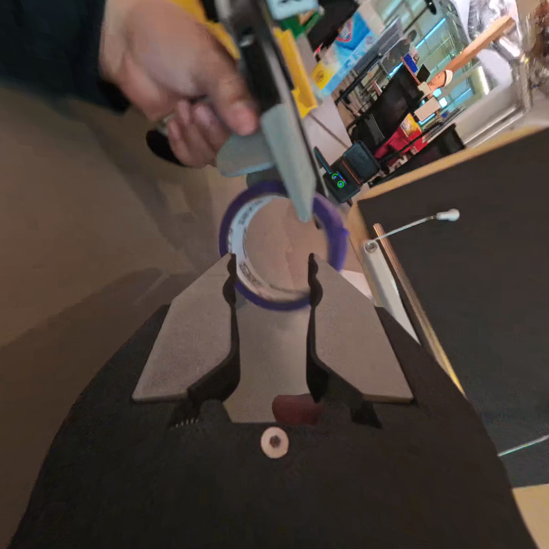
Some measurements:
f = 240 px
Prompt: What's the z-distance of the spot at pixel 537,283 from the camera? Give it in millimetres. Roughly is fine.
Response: 215

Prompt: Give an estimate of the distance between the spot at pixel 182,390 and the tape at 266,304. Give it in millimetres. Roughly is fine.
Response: 113

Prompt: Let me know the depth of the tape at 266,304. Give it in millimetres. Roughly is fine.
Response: 174

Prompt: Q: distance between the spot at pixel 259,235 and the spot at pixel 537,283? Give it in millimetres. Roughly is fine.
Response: 271

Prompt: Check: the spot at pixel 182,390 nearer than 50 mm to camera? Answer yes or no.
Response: No

